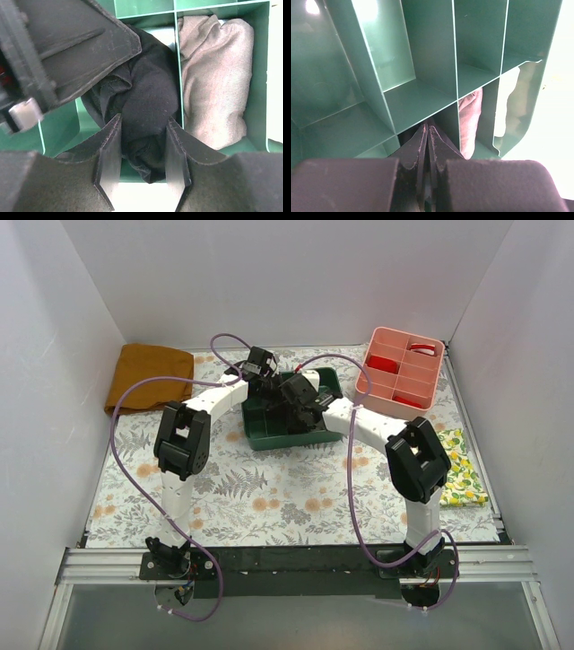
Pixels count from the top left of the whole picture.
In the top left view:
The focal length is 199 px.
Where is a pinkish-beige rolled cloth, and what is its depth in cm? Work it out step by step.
Location: (213, 76)
Edge pixels: (215, 15), (221, 149)
Apparent size = √((221 − 215)² + (149 − 15)²) = 134 px
Physical size ≈ 10.4 cm
Depth = focal length × physical size ÷ apparent size = 199 × 10.4 ÷ 134 = 15.4 cm
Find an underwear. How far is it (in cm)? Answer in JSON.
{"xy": [151, 95], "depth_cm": 13.4}
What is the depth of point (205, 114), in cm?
15.5
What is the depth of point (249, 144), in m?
0.162
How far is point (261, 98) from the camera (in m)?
0.147
